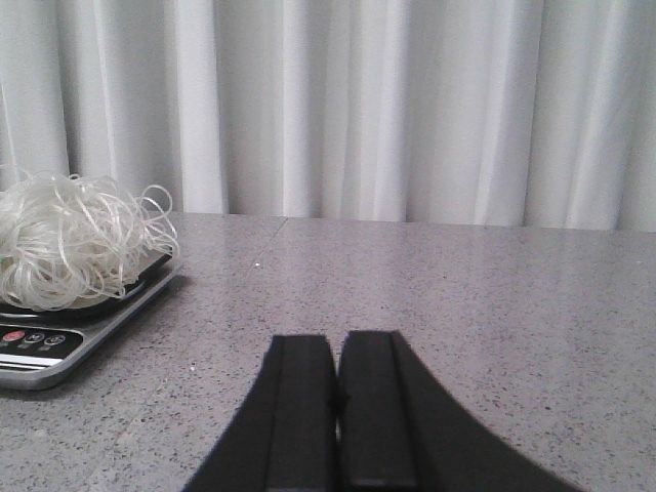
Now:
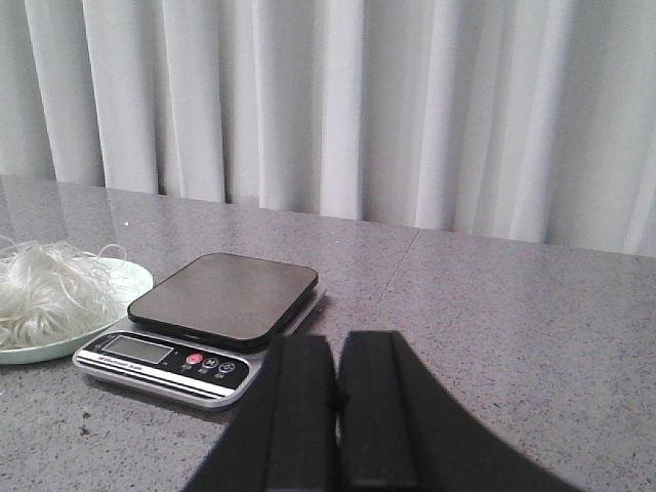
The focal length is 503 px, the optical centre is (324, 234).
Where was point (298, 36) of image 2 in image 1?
[145, 25]
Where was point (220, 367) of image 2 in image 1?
[47, 340]
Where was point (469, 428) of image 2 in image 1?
on the gripper
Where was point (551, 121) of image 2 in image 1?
[398, 105]
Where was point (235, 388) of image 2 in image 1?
[63, 358]
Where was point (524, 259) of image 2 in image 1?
[385, 236]
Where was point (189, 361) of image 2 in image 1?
[6, 338]
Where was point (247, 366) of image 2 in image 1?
[81, 336]
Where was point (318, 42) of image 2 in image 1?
[167, 32]
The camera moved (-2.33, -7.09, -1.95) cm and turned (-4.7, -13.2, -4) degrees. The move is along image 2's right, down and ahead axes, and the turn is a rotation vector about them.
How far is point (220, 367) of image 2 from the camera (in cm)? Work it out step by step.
Match in image 1: (47, 340)
Lens distortion: small
With the camera's turn undone = (47, 340) rotated by (4.7, 13.2, 4) degrees = (181, 276)
Shift in y = 276 - 367 = -91 px
Pixels from centre = 276 - 234 = 42 px
Depth = (focal length · move down - pixels from centre · move ahead) / shift = (503 · (-7.09) - 42 · (-1.95)) / (-91) = (-3566.27 - (-81.9)) / (-91) = -3484.37 / (-91) = 38.3 cm
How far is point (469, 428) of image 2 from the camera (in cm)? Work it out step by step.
Match in image 1: it moves with the camera, so can't triangulate
Estimated depth ≈ 7.4 cm
